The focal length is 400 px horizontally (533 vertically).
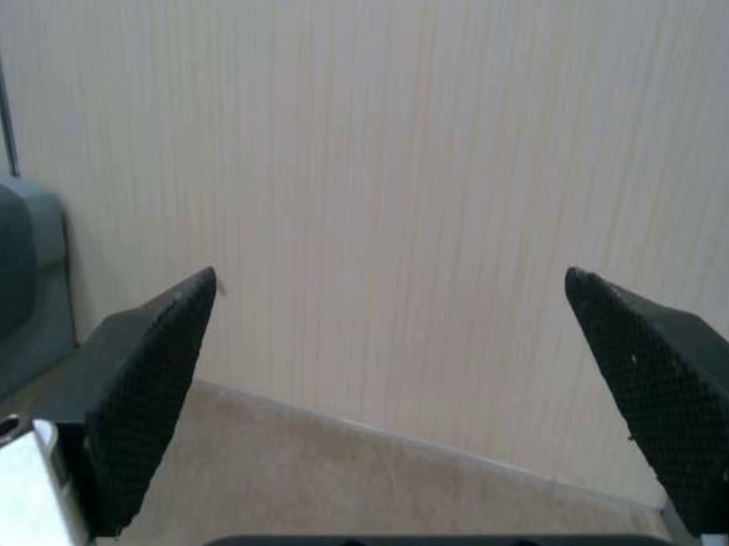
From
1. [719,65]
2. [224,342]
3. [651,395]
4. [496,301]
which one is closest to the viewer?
[651,395]

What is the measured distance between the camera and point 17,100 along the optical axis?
75.2cm

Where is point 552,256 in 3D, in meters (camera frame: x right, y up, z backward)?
(0.282, 0.019, -0.602)

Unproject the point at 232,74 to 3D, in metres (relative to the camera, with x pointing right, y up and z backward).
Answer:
(-0.213, 0.241, -0.639)

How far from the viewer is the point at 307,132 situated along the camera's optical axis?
25.12 inches

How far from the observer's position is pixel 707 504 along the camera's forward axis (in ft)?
0.254

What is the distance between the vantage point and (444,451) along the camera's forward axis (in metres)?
0.752

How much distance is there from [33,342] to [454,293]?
826mm

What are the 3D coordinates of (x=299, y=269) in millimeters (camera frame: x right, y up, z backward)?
(-117, 4, -715)

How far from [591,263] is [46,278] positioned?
3.261ft

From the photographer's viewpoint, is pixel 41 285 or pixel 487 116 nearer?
pixel 487 116

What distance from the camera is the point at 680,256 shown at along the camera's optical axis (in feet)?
1.832

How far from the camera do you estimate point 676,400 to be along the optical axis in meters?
0.083

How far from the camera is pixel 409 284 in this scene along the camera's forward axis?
0.672 metres

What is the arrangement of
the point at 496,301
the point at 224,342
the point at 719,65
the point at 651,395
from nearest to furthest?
the point at 651,395
the point at 719,65
the point at 496,301
the point at 224,342

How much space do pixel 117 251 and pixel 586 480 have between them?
3.115 ft

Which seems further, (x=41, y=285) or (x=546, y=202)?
(x=41, y=285)

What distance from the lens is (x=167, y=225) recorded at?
2.479ft

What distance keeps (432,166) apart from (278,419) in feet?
1.548

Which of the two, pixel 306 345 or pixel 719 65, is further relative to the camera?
pixel 306 345

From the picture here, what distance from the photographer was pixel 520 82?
0.544 meters

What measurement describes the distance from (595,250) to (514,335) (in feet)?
0.504

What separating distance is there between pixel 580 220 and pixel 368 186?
1.032 ft
